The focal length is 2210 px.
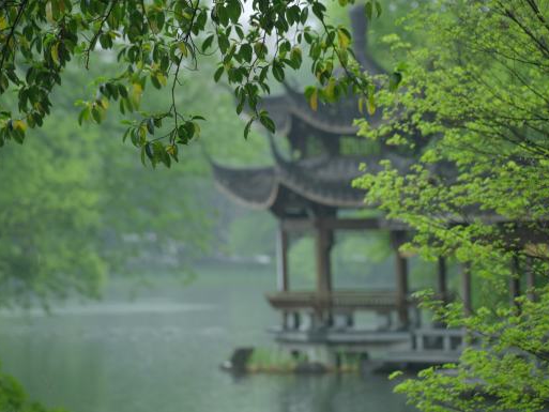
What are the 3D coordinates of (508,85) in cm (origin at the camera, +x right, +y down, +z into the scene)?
(197, -102, 1861)

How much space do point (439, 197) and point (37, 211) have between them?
3625 centimetres

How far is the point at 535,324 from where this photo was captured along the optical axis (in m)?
19.7

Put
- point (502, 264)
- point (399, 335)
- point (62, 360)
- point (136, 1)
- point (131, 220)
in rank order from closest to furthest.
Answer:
point (136, 1) < point (502, 264) < point (399, 335) < point (62, 360) < point (131, 220)

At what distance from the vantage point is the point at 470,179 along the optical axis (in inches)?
785

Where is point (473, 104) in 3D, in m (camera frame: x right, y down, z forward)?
(1.62, -0.83, 18.07)

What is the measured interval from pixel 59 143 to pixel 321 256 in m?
12.5

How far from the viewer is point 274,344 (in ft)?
198

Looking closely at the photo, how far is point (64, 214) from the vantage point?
5690cm

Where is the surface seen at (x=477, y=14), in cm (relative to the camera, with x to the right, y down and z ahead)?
(166, -157, 1810)

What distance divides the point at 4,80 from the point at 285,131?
3926 centimetres

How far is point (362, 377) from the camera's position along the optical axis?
1794 inches

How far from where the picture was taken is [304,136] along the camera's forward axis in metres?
52.6

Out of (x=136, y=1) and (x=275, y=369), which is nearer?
(x=136, y=1)

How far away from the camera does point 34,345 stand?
6559 centimetres

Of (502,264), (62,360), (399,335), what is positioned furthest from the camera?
(62,360)

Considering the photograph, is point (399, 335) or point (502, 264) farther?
point (399, 335)

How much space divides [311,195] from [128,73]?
36.9m

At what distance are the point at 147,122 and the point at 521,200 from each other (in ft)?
19.2

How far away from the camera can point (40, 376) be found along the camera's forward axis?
167ft

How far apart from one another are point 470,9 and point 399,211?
8.58ft

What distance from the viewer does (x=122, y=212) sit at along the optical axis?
77055 mm
